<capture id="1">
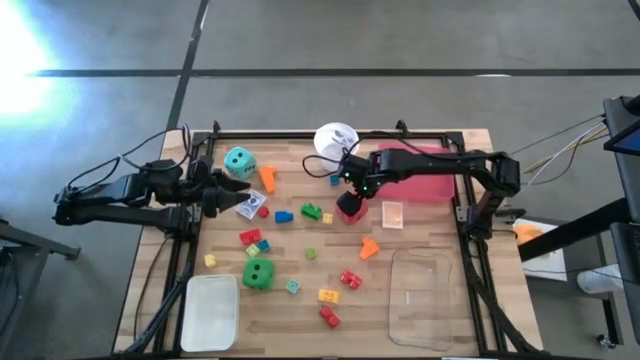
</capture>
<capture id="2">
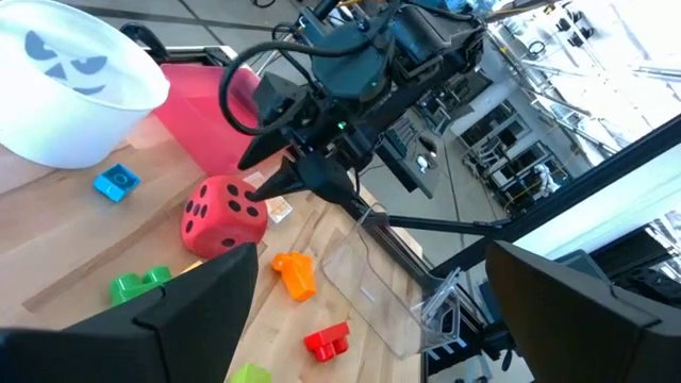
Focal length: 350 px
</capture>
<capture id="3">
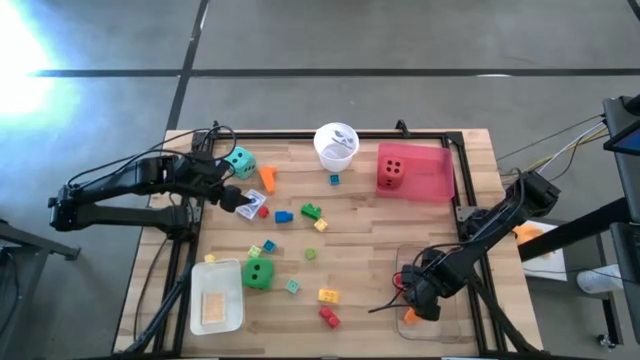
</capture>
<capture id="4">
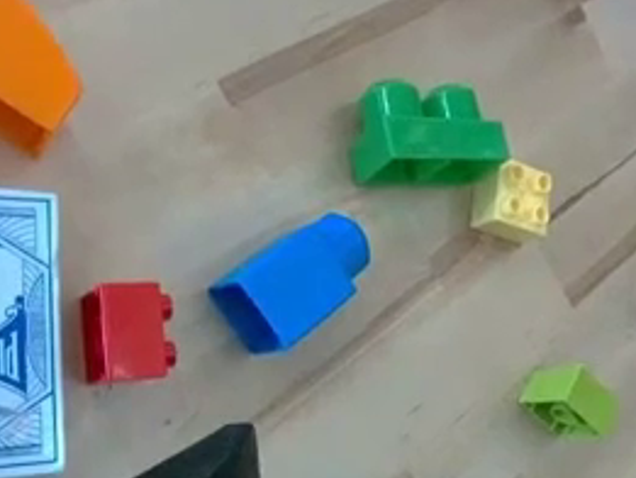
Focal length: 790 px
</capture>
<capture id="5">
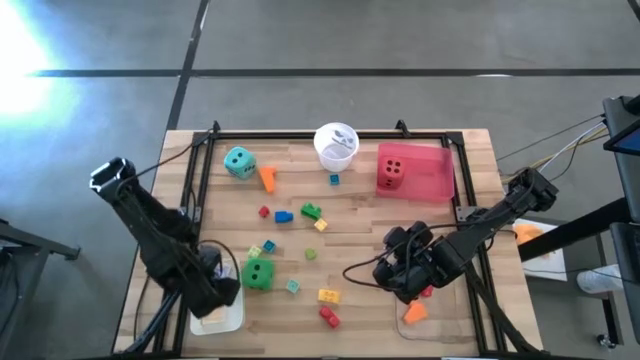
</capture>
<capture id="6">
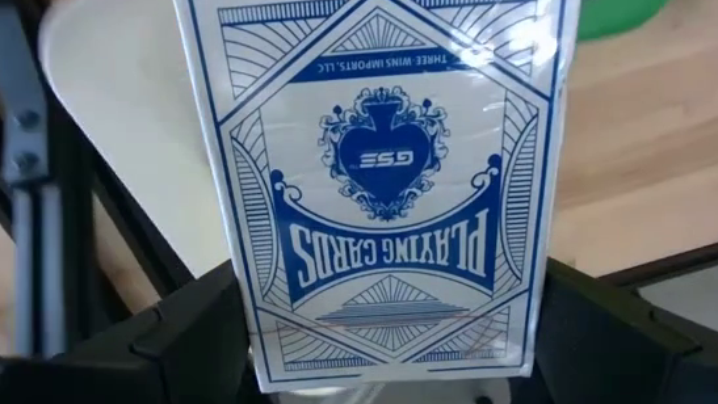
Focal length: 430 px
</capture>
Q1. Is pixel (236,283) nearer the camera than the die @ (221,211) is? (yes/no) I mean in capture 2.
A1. Yes.

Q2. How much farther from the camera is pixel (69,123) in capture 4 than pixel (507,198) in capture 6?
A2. 0.22 m.

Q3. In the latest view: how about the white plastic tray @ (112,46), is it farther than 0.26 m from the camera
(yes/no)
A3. No.

